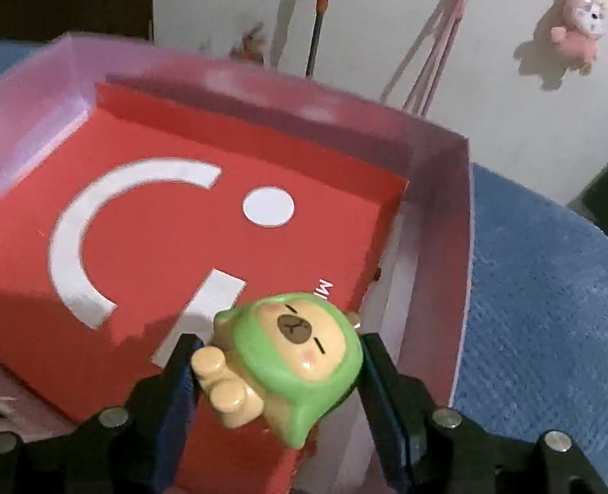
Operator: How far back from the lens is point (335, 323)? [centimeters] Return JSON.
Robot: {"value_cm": 11}
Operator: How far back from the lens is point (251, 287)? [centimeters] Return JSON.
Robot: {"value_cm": 21}
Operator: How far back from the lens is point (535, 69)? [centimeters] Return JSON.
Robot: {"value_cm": 99}
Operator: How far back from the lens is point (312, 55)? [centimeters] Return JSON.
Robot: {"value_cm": 106}
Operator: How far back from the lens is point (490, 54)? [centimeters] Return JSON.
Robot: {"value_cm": 102}
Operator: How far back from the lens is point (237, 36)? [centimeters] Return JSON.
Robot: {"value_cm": 126}
